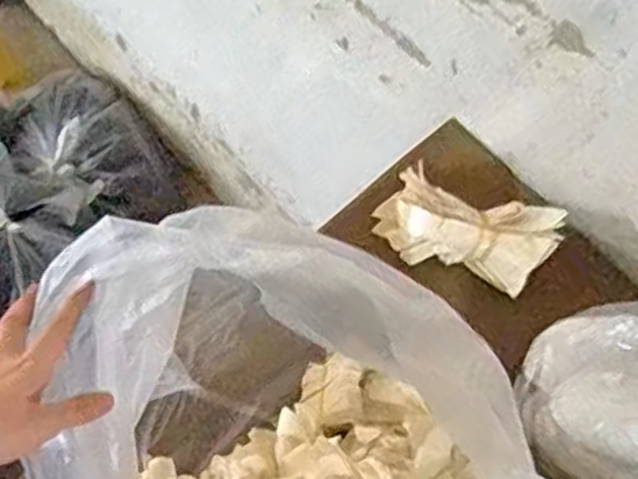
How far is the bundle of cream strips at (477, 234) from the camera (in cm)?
79.2
